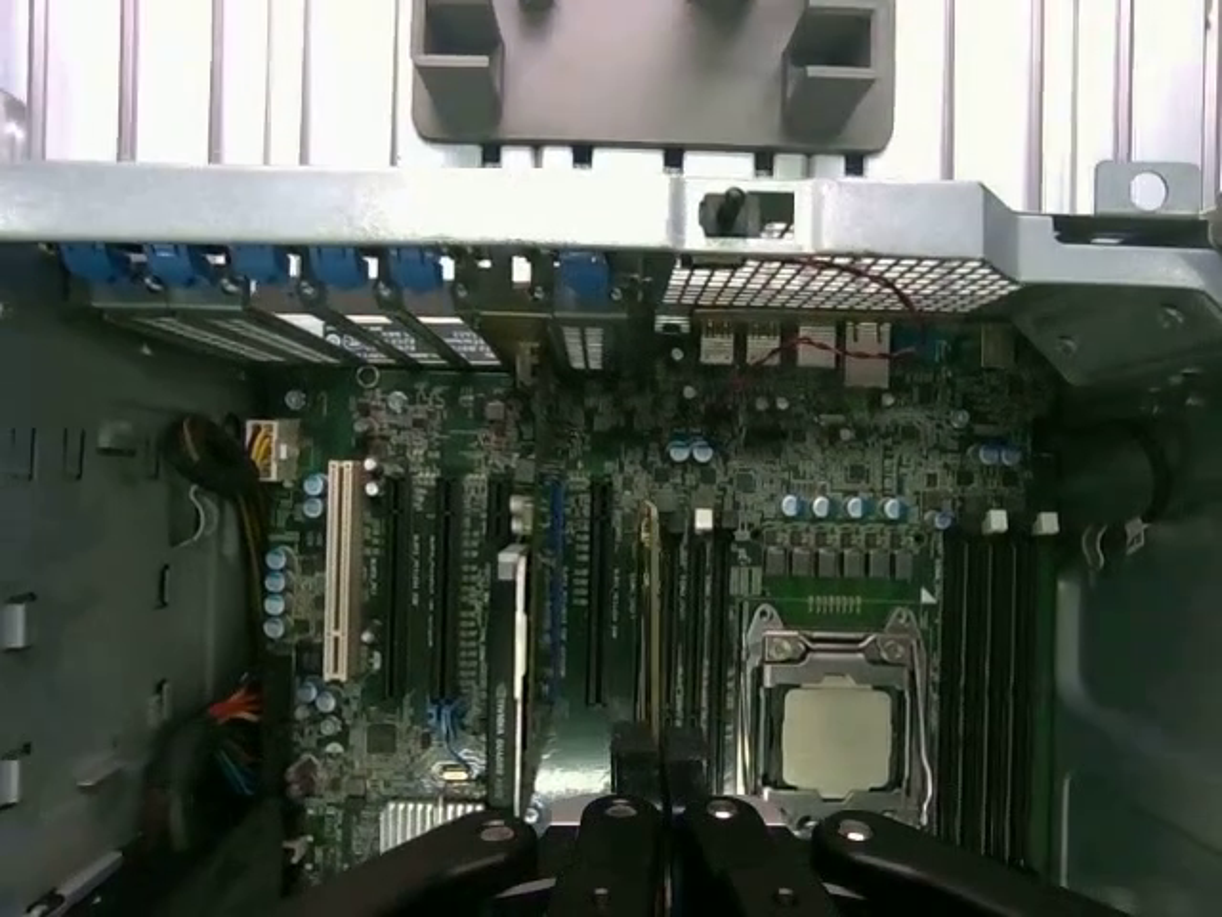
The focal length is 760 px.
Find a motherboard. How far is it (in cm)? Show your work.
Pixel: (757, 543)
Edge pixels: (266, 610), (1039, 586)
Size in pixels = √((1039 − 266)² + (610 − 586)²) = 773 px
Physical size ≈ 30.9 cm
Distance = focal length × physical size ÷ size in pixels = 760 × 30.9 ÷ 773 = 30.4 cm
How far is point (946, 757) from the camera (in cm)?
30.3
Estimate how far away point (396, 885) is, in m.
0.093
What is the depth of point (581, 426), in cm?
30.8
